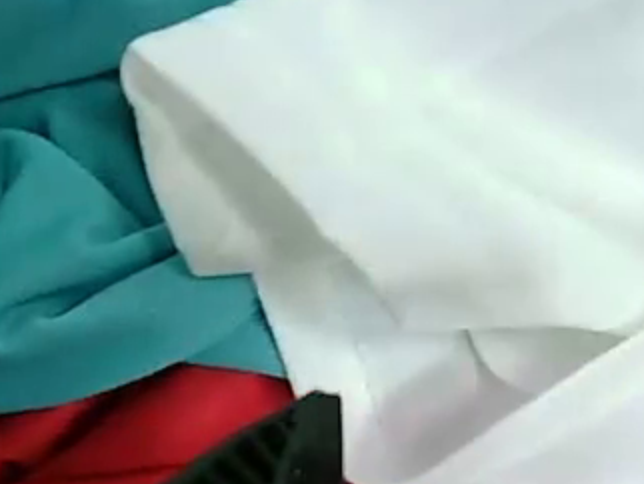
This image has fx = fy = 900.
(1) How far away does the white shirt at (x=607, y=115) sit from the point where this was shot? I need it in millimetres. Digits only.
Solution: 177
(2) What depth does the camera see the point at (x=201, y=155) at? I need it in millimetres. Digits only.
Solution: 157
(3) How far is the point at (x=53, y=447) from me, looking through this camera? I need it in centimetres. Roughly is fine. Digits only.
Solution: 18
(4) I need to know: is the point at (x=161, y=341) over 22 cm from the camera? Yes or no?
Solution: No.
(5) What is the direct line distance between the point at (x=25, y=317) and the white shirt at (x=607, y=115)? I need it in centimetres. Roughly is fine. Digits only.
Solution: 12
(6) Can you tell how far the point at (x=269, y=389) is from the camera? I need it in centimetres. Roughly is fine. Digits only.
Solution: 18
